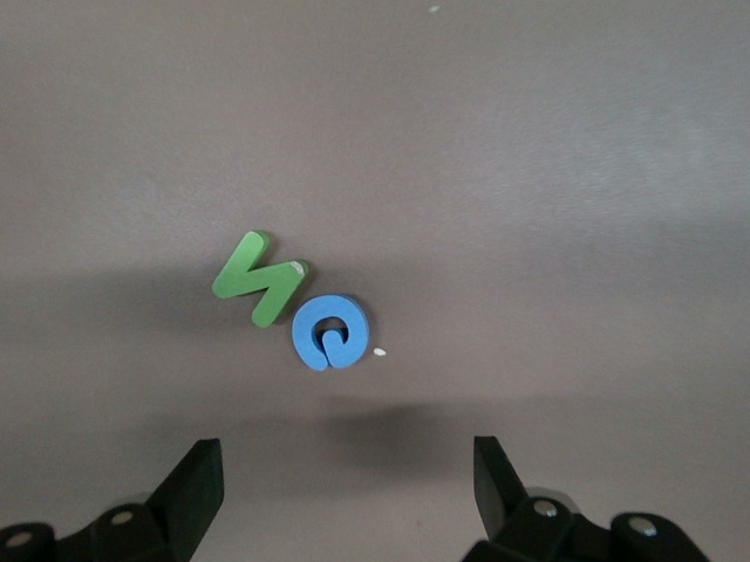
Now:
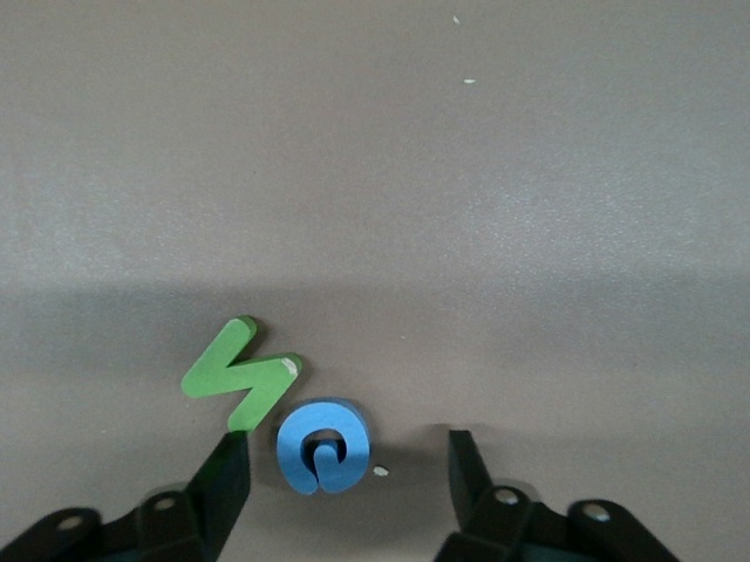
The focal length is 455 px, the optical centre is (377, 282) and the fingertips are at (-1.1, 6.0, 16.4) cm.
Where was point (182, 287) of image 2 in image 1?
[206, 210]
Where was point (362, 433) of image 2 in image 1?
[361, 320]
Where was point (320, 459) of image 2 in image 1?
[328, 342]
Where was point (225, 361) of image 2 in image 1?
[246, 266]
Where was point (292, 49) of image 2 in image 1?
out of view
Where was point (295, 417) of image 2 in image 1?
[306, 308]
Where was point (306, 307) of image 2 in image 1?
[309, 219]
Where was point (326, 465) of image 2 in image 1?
[333, 346]
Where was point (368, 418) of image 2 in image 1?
[366, 309]
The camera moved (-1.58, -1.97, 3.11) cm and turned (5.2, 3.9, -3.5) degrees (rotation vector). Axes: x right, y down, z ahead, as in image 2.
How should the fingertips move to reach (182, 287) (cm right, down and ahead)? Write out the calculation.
Match in image 1: (206, 210)
Lens distortion: small
Corrected for the turn = (206, 210) rotated by (-5.2, -3.9, 3.5) degrees = (175, 239)
Shift in y = 239 - 287 = -48 px
Pixels from centre = 239 - 282 = -43 px
Depth = (focal length * move down - pixels from centre * move ahead) / shift = (455 * (-1.97) - (-43) * 3.11) / (-48) = (-896.35 - (-133.73)) / (-48) = -762.62 / (-48) = 15.9 cm
Right of the camera = (x - centre x) * depth / focal length = (182 - 377) * 15.9 / 455 = -6.8 cm
Down from the camera = (y - centre y) * depth / focal length = (287 - 282) * 15.9 / 455 = 0.2 cm
Offset = (right, down, depth) - fingertips = (-6.8, 0.2, 15.9) - (-1.1, 6.0, 16.4) = (-5.7, -5.8, -0.5) cm
Would the fingertips close on that exact spot? no
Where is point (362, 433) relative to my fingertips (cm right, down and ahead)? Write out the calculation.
Match in image 1: (361, 320)
Lens distortion: small
Corrected for the turn = (361, 320) rotated by (-5.2, -3.9, 3.5) degrees = (326, 360)
Shift in y = 360 - 433 = -73 px
Pixels from centre = 360 - 282 = 78 px
Depth = (focal length * move down - pixels from centre * move ahead) / shift = (455 * (-1.97) - 78 * 3.11) / (-73) = (-896.35 - 242.58) / (-73) = -1138.93 / (-73) = 15.6 cm
Right of the camera = (x - centre x) * depth / focal length = (362 - 377) * 15.6 / 455 = -0.5 cm
Down from the camera = (y - centre y) * depth / focal length = (433 - 282) * 15.6 / 455 = 5.2 cm
Offset = (right, down, depth) - fingertips = (-0.5, 5.2, 15.6) - (-1.1, 6.0, 16.4) = (0.6, -0.8, -0.8) cm
Would the fingertips close on that exact spot? yes
